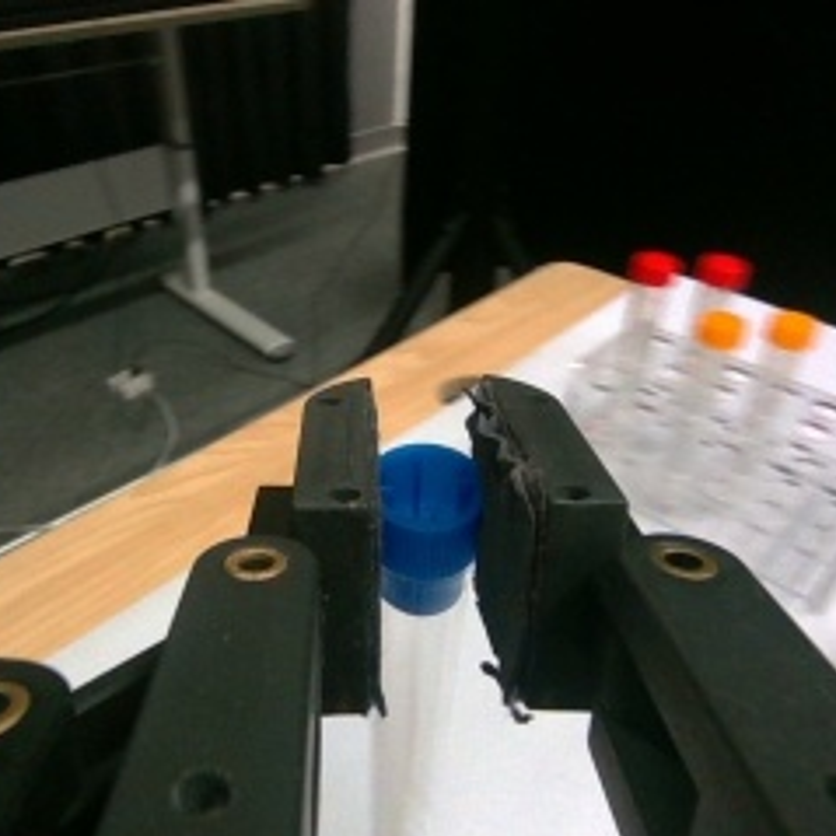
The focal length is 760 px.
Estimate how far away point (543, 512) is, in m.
0.076
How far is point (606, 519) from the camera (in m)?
0.075
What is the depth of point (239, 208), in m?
2.462
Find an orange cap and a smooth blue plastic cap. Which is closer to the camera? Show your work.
Orange cap: at (792, 323), depth ≈ 35.1 cm
Smooth blue plastic cap: at (428, 473), depth ≈ 9.9 cm
Depths: 9.9 < 35.1
Closer: smooth blue plastic cap
